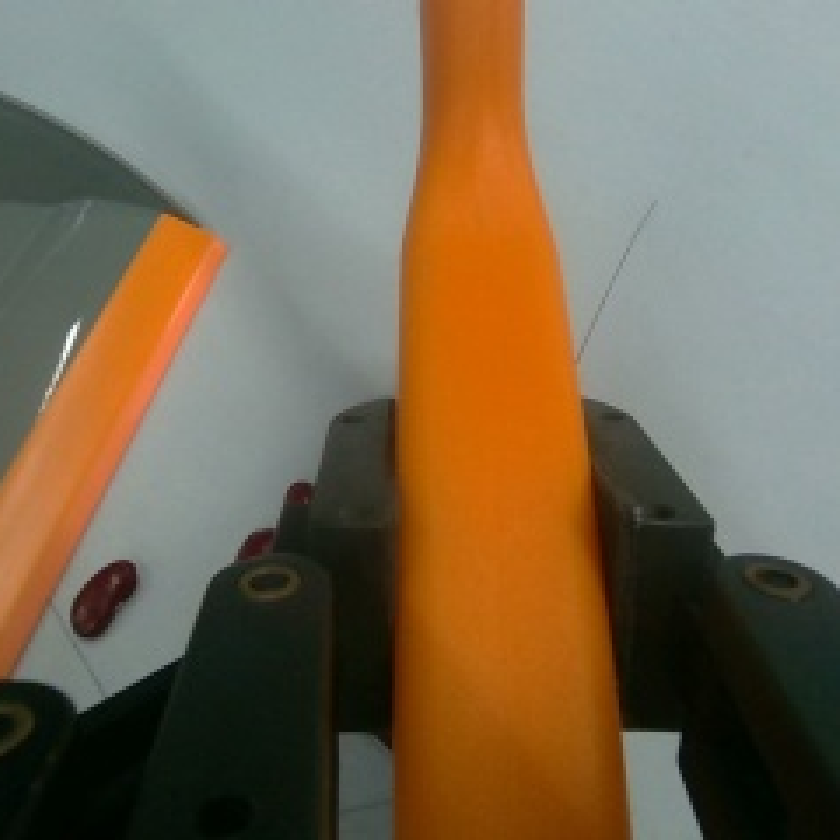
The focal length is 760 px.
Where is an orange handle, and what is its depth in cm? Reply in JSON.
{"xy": [509, 771], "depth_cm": 6.9}
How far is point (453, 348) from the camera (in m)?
0.10
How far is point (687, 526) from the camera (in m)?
0.07
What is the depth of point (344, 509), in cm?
8.0
